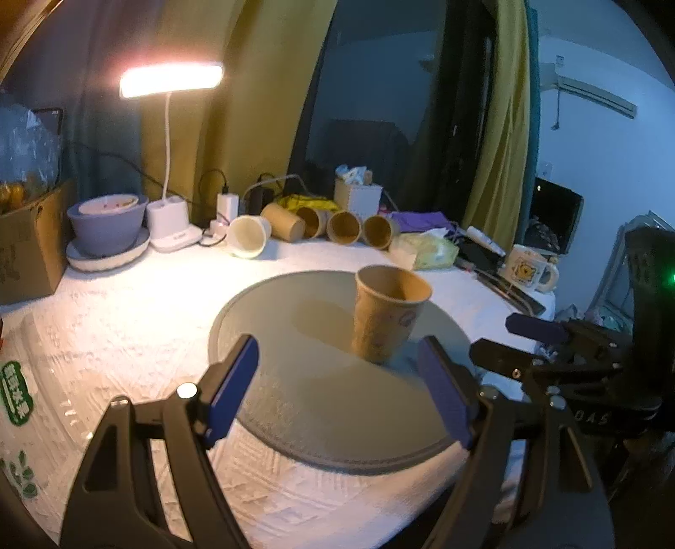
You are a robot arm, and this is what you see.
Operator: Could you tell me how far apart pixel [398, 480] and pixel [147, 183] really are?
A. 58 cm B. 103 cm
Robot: A
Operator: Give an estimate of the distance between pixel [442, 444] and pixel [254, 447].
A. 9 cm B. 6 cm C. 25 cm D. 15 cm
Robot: D
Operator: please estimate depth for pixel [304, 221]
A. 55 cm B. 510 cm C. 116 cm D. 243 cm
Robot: A
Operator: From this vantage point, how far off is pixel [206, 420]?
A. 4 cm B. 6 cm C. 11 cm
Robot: B
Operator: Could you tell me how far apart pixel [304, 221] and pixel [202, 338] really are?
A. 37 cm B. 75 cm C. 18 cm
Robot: A
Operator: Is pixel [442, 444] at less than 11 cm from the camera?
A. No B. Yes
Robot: A
